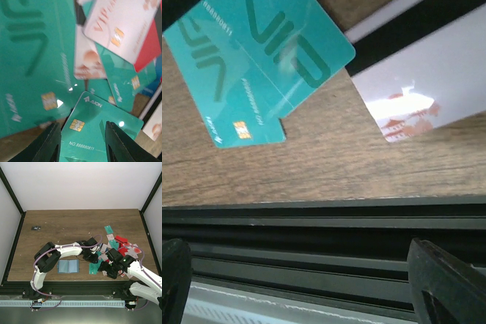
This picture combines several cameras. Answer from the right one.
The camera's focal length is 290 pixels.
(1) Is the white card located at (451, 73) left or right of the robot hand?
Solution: From what I can see, right.
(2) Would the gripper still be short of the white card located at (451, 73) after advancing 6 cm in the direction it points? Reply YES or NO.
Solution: NO
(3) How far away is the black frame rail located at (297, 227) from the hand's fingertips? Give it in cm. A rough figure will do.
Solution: About 11 cm.
